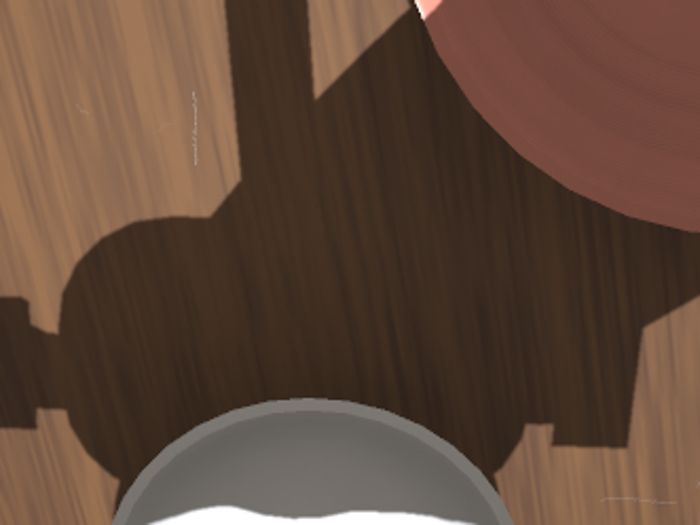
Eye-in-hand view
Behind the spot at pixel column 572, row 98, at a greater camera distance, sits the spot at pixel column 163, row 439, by 3.3 cm.
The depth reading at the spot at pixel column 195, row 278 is 23.7 cm.
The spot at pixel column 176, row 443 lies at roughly 21.9 cm from the camera.
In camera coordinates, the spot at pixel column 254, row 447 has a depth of 24.2 cm.
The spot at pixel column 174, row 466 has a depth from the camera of 22.8 cm.
